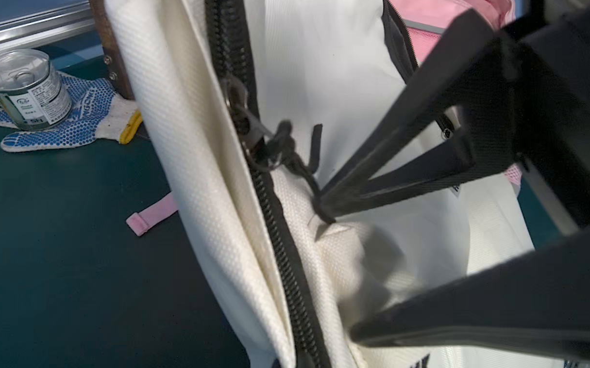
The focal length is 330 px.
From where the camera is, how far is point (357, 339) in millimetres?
102

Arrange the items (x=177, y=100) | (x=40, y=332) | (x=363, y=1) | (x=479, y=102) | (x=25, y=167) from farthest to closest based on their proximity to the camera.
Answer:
(x=25, y=167)
(x=40, y=332)
(x=363, y=1)
(x=479, y=102)
(x=177, y=100)

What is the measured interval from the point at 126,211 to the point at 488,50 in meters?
0.354

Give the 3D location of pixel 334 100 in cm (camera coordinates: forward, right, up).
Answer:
(17.0, 2.1, 4.1)

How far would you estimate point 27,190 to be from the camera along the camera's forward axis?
0.354 meters

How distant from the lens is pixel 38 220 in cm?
33.7

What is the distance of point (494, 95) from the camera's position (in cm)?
11.3

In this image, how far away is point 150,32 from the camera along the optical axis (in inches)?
2.96

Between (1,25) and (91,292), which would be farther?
(1,25)

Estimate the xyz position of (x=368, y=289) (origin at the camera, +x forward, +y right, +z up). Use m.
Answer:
(0.113, 0.025, -0.033)

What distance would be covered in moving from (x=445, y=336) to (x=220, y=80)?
8.7 centimetres

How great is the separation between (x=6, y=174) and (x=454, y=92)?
17.80 inches

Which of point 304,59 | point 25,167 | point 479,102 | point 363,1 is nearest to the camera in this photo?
point 479,102

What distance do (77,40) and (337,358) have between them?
1.788ft

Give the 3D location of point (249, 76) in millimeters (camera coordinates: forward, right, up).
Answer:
(87, -12, 27)

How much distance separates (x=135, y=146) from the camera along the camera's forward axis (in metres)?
0.400

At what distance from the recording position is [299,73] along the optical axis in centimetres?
15.0

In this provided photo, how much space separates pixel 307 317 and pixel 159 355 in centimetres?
25.2

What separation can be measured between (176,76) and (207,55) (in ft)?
0.033

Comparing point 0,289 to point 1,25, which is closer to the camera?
point 0,289

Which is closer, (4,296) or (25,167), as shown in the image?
(4,296)

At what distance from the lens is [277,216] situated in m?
0.088

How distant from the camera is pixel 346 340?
0.342 ft
